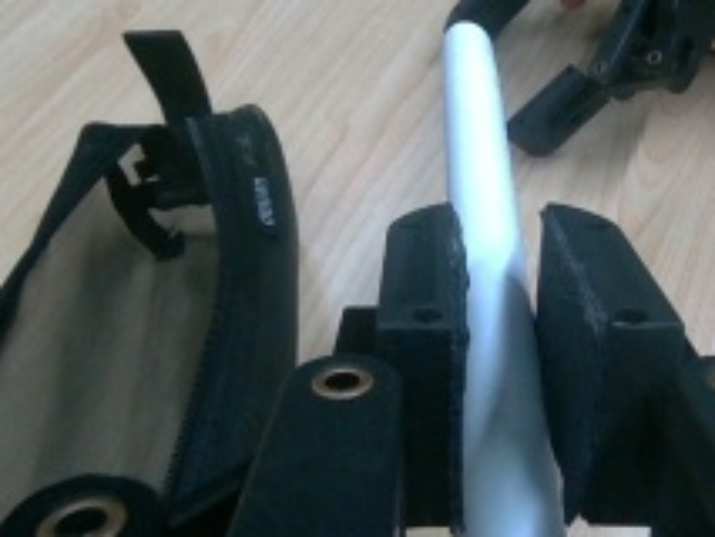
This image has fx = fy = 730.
**Question:** Calculate the distance from pixel x=699, y=283 to pixel x=679, y=203. Measure in millimeters. Leave out the unit.
**Answer:** 38

**Question:** Let me know the depth of the pencil case at x=246, y=229. Measure in millimeters. Leave out the unit. Don't guess: give 'skip' if it isn't shown.
**Answer:** 198

